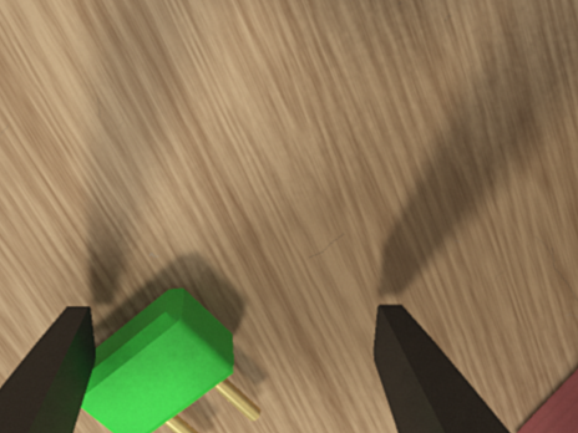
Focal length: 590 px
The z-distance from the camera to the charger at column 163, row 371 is 0.15 m.
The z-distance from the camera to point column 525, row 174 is 0.16 m.
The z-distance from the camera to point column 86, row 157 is 0.14 m.
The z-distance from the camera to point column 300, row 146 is 0.15 m.
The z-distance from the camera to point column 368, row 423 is 0.19 m.
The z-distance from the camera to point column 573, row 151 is 0.16 m.
